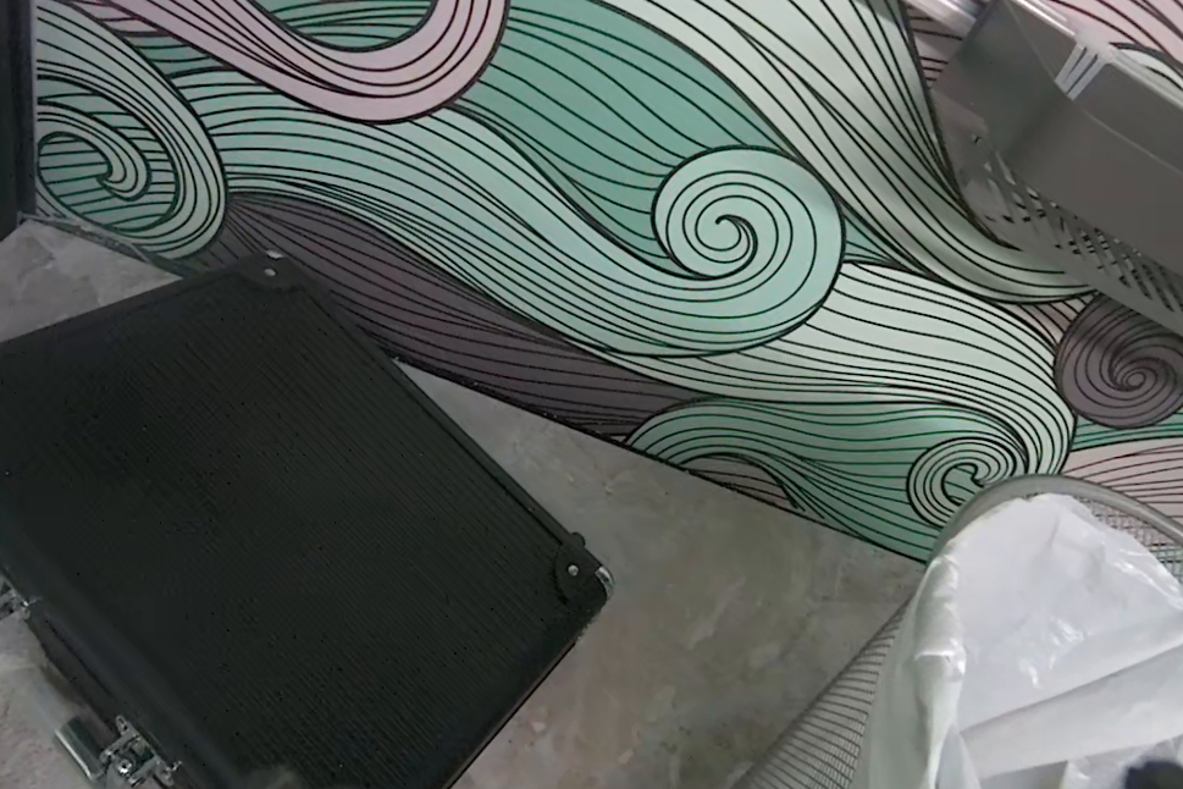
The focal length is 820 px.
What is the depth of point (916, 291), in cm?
58.3
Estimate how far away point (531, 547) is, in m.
0.47
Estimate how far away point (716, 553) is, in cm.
61.3
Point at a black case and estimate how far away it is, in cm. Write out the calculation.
Location: (242, 516)
Edge pixels: (18, 336), (471, 764)
Apparent size = √((471 - 18)² + (764 - 336)²) = 623 px
Real size ≈ 30.0 cm
Depth = focal length · real size / apparent size = 820 · 30.0 / 623 = 39.5 cm
